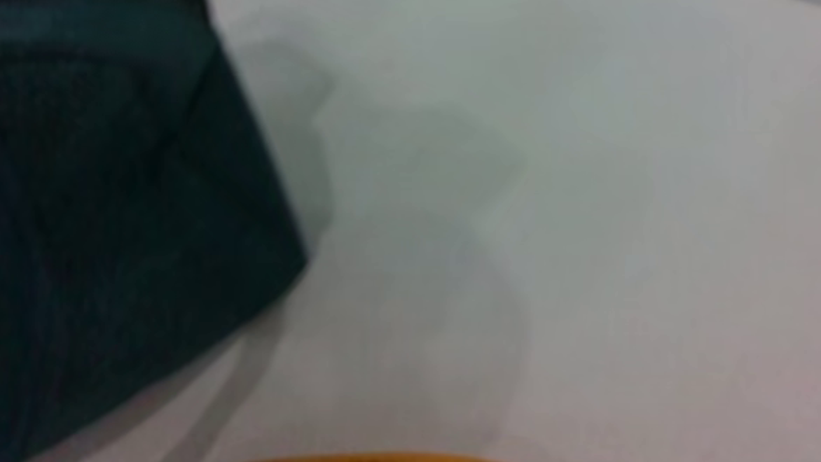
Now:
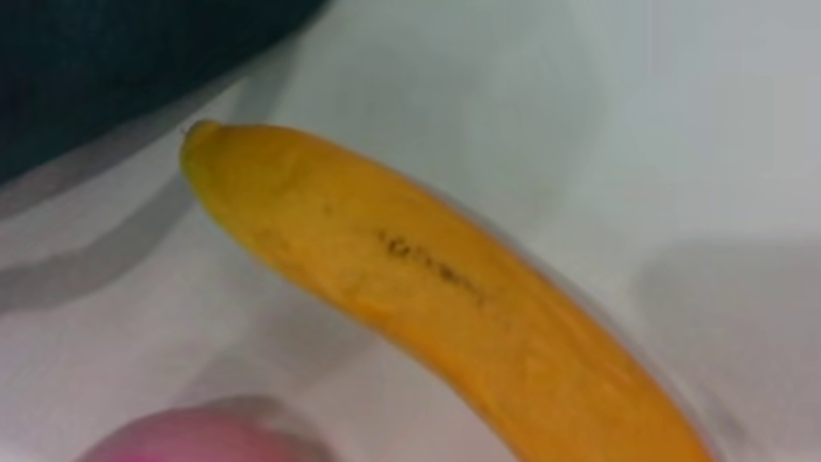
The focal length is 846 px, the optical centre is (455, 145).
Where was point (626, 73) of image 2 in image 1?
[580, 294]
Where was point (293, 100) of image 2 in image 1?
[312, 334]
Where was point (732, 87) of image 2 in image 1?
[664, 300]
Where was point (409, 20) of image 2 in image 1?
[404, 261]
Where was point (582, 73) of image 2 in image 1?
[545, 296]
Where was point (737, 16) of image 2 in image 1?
[663, 242]
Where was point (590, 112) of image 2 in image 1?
[554, 328]
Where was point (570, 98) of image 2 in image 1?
[537, 317]
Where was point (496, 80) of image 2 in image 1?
[477, 306]
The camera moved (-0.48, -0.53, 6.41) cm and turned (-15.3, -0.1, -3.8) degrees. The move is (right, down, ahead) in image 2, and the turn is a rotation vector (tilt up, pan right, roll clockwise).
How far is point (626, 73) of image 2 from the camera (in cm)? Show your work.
Match in image 1: (580, 294)
Lens distortion: small
Without the rotation = (580, 294) rotated by (15.3, 0.1, 3.8) degrees = (577, 74)
Shift in x = 577 - 626 = -49 px
Pixels from centre = 577 - 455 = 122 px
Depth = (focal length * move right - pixels from centre * move ahead) / shift = (846 * (-0.48) - 122 * 6.41) / (-49) = (-406.08 - 782.02) / (-49) = -1188.1 / (-49) = 24.2 cm
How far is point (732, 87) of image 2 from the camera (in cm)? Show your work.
Match in image 1: (664, 300)
Lens distortion: small
Without the rotation = (664, 300) rotated by (15.3, 0.1, 3.8) degrees = (659, 86)
Shift in x = 659 - 732 = -73 px
Pixels from centre = 659 - 455 = 204 px
Depth = (focal length * move right - pixels from centre * move ahead) / shift = (846 * (-0.48) - 204 * 6.41) / (-73) = (-406.08 - 1307.64) / (-73) = -1713.72 / (-73) = 23.5 cm
